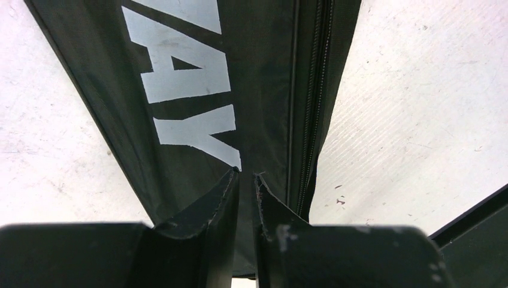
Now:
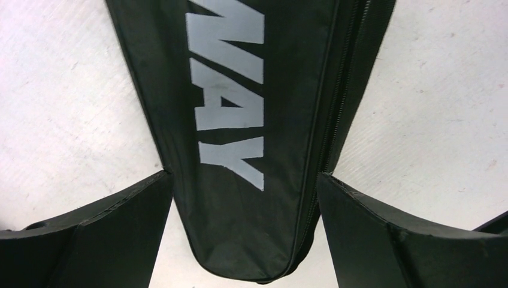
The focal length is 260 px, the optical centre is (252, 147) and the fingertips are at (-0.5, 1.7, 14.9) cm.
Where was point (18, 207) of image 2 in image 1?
out of view
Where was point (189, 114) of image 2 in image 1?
[135, 84]
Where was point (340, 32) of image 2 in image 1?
out of view
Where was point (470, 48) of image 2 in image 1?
out of view
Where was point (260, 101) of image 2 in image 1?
[221, 57]
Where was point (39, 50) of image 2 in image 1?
out of view
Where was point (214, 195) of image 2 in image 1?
[182, 181]
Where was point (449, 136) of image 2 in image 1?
[461, 84]
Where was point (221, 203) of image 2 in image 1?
[194, 191]
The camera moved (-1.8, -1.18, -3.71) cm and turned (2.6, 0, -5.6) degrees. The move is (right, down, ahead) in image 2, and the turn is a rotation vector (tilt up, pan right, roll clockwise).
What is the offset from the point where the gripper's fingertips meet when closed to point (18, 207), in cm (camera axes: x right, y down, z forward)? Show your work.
Same point in image 1: out of view, so can't triangulate
Estimated depth ≈ 21.4 cm
Right of the camera ≈ -19.6 cm
Down from the camera ≈ 5.0 cm
Offset = (right, down, depth) - fingertips = (-19.6, 5.0, 21.4) - (-0.5, 1.7, 14.9) = (-19.1, 3.3, 6.5) cm
Would closing now pinch that exact spot? no
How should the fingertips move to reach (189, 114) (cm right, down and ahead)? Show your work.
Same point in image 1: (135, 84)
Lens distortion: small
Corrected for the turn = (135, 84) rotated by (-2.6, 0, 5.6) degrees = (142, 85)
Parallax in x = 142 - 189 = -47 px
Pixels from centre = 142 - 252 = -110 px
Depth = (focal length · move right - pixels from centre · move ahead) / parallax = (260 · (-1.8) - (-110) · (-3.71)) / (-47) = (-468 - 408.1) / (-47) = -876.1 / (-47) = 18.6 cm
Right of the camera = (x - centre x) · depth / focal length = (189 - 252) · 18.6 / 260 = -4.5 cm
Down from the camera = (y - centre y) · depth / focal length = (114 - 147) · 18.6 / 260 = -2.4 cm
Offset = (right, down, depth) - fingertips = (-4.5, -2.4, 18.6) - (-0.5, 1.7, 14.9) = (-4.0, -4.1, 3.7) cm
Would closing now pinch that exact spot? no
